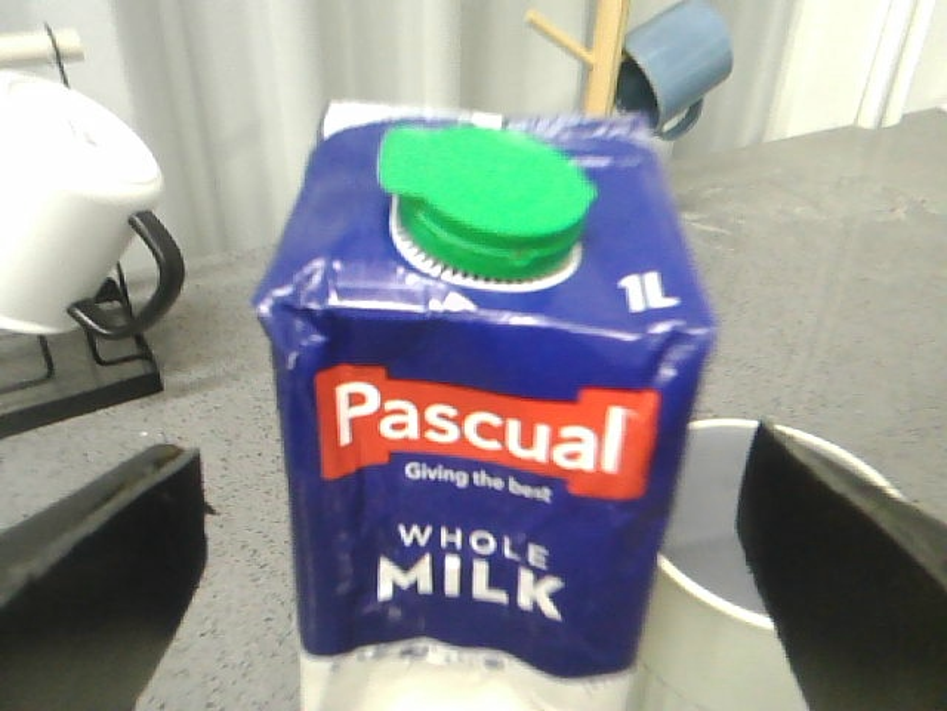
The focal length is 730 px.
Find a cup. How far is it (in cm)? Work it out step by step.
Position in the image: (80, 178)
Edges: (92, 101), (92, 331)
Apparent size = 331 - 101 = 230 px
True size ≈ 10.6 cm
Depth = focal length × true size / apparent size = 730 × 10.6 / 230 = 33.6 cm
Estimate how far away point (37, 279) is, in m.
0.330
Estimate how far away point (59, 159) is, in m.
0.306
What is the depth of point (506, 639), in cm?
13.3
